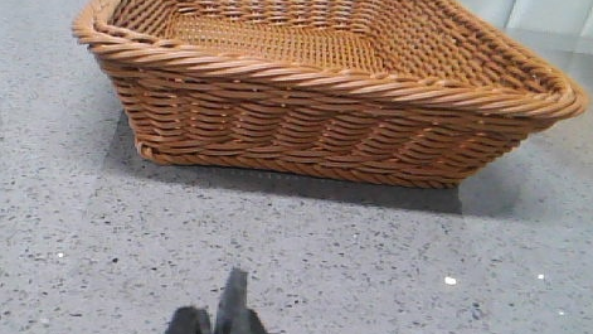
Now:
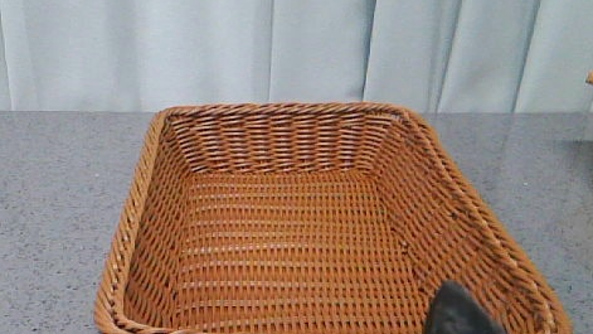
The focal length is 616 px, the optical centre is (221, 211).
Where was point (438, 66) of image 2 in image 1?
out of view
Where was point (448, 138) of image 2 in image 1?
hidden
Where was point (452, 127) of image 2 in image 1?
hidden
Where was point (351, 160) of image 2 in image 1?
[347, 22]
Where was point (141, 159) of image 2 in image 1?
out of view
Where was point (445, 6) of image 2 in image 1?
out of view
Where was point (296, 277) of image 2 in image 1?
hidden
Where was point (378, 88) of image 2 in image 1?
out of view
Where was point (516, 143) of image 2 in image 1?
hidden
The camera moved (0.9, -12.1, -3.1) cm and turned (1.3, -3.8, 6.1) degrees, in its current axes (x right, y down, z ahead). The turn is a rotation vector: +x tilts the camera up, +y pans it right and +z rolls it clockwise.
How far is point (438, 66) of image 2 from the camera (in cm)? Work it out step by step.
In image 1: out of view, so can't triangulate
Depth by eye ~ 74.0 cm
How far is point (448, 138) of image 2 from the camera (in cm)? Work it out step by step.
In image 1: hidden, so can't triangulate
Depth by eye ~ 69.1 cm
